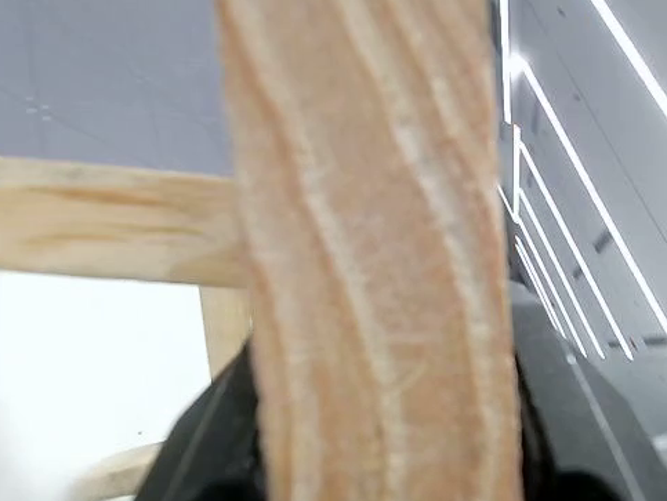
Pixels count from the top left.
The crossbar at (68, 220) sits 0.100 m from the camera.
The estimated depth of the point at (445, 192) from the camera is 0.058 m.
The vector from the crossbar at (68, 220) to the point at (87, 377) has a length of 0.292 m.
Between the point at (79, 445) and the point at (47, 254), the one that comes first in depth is the point at (47, 254).
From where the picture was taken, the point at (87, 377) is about 0.341 m away.
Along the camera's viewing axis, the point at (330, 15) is 0.064 m out.
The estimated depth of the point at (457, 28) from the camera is 0.061 m.
